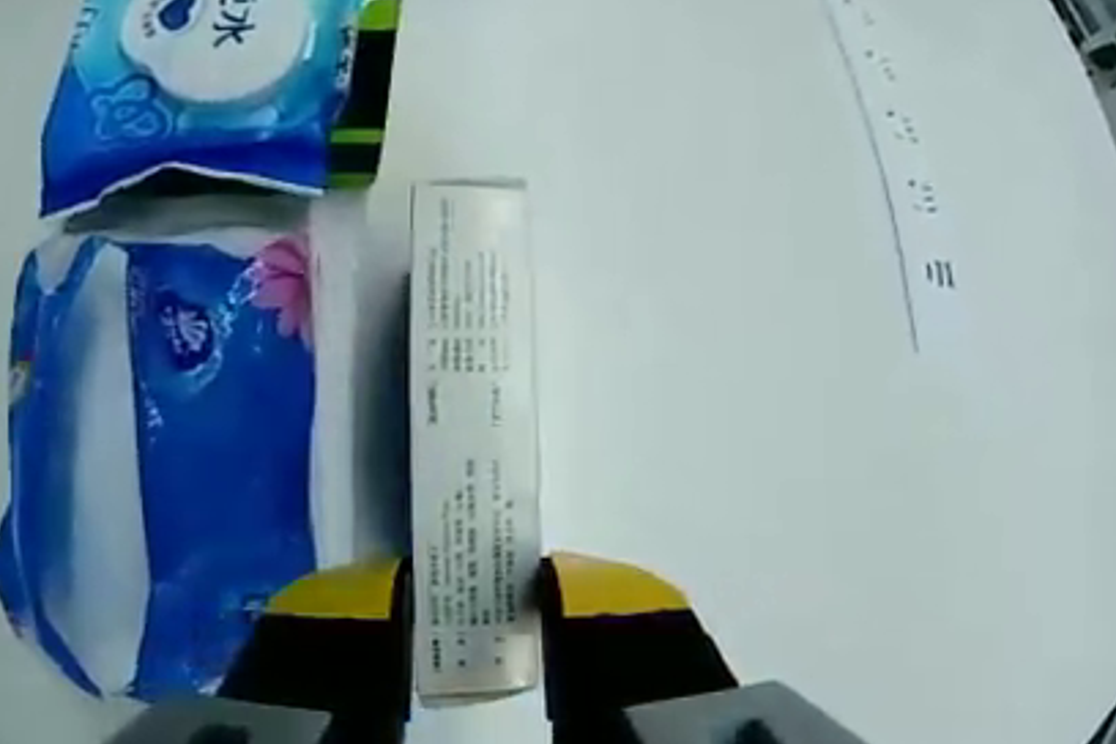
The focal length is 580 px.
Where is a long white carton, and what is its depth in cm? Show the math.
Location: (474, 414)
Edge pixels: (411, 443), (537, 443)
Apparent span = 537 − 411 = 126 px
Physical span ≈ 2.7 cm
Depth = focal length × physical span ÷ apparent span = 580 × 2.7 ÷ 126 = 12.4 cm
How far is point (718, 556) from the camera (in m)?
0.179
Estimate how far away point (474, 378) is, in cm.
12.4
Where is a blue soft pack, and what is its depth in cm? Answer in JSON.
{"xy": [160, 452], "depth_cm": 11.0}
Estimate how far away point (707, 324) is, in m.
0.198
